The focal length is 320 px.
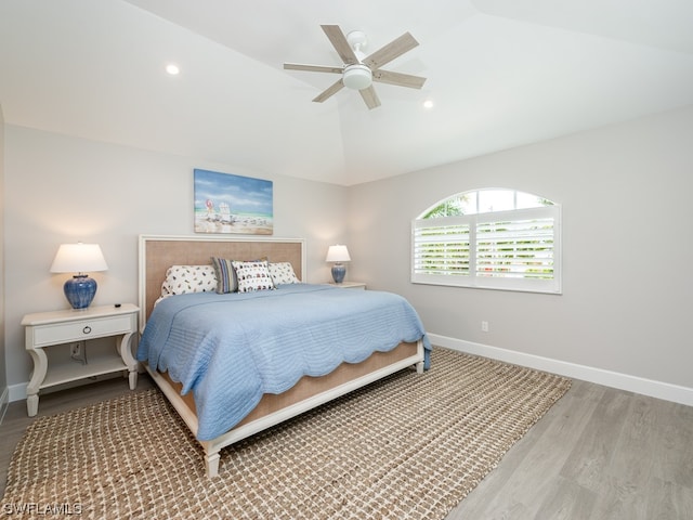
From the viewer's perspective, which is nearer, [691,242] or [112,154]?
[691,242]

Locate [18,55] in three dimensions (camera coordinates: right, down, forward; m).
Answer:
(-2.39, -1.49, 2.33)

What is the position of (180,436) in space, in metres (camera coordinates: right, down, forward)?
(-1.12, 1.19, 2.16)

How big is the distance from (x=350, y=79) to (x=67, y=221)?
2903 mm

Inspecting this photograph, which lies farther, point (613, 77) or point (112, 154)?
point (112, 154)

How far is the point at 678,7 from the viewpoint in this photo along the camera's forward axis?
1881 mm

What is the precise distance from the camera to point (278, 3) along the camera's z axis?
7.28ft

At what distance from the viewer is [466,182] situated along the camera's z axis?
397cm

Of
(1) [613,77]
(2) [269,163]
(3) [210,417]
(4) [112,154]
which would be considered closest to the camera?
(3) [210,417]

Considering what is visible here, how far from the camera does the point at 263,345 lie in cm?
204

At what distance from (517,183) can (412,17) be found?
2069 mm

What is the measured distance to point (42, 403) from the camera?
2.66m

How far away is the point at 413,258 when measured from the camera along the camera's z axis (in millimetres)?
4535

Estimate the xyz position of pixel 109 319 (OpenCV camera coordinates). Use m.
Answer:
(-2.04, 0.51, 2.76)

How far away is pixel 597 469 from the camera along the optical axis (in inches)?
72.9

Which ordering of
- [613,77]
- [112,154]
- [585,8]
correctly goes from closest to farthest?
[585,8] → [613,77] → [112,154]

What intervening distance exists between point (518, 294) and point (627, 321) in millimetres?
934

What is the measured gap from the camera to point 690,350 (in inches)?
103

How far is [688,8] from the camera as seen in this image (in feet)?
6.15

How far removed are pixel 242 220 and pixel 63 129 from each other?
1.88 m

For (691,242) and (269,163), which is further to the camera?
(269,163)

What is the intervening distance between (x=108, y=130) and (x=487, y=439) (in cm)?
419

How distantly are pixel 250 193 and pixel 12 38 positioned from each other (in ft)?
7.81
